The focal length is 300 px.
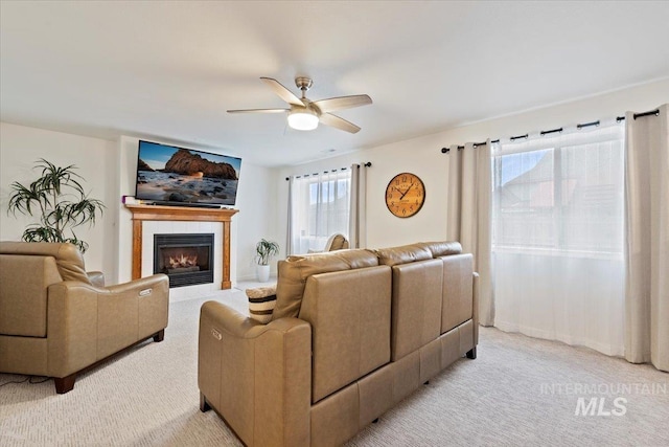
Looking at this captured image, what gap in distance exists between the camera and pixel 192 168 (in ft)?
16.0

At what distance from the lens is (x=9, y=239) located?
13.2 feet

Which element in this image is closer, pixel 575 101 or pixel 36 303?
pixel 36 303

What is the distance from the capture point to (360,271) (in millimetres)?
1675

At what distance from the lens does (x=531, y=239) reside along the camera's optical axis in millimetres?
3344

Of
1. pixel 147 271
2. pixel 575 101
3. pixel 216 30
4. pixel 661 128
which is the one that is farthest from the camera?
pixel 147 271

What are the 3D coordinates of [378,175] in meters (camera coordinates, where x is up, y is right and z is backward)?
(0.80, 0.74, -4.97)

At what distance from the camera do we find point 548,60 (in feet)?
7.72

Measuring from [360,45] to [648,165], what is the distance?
8.99 feet

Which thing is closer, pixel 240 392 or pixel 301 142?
pixel 240 392

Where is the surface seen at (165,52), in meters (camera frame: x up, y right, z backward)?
(1.30, -1.29, -2.29)

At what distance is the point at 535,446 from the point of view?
1663 mm

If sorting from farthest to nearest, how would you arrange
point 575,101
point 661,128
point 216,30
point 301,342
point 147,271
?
point 147,271, point 575,101, point 661,128, point 216,30, point 301,342

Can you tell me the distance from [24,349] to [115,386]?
0.68 m

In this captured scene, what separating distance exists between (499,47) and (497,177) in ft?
5.75

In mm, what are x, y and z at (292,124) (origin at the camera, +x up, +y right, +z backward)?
(847, -361, -2562)

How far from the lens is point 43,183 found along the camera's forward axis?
3.89 m

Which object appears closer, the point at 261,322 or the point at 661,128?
the point at 261,322

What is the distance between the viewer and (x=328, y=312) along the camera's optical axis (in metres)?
1.50

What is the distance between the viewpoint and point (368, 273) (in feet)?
5.62

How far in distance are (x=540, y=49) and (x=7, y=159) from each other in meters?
6.11

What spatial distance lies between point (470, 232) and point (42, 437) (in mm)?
4059

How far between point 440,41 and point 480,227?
2.27m
